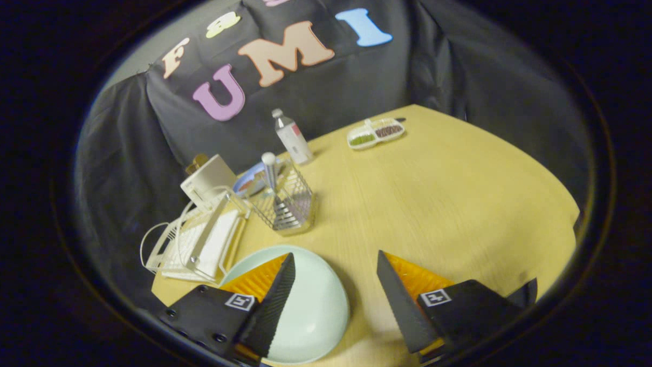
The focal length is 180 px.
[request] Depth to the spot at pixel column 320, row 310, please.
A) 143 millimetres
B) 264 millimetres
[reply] A)
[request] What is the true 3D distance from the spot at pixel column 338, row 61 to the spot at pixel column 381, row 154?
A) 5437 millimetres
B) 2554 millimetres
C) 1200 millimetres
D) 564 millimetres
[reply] D)
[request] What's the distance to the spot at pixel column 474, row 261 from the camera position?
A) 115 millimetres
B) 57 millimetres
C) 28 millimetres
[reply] A)
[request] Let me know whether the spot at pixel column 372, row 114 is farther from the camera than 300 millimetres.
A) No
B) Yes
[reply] B)
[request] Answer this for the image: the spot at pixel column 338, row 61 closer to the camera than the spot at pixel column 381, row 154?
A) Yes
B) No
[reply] B)
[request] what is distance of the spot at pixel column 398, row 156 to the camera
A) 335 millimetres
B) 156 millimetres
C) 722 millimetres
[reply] A)
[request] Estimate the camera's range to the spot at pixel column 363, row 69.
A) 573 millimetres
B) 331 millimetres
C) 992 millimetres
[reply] A)
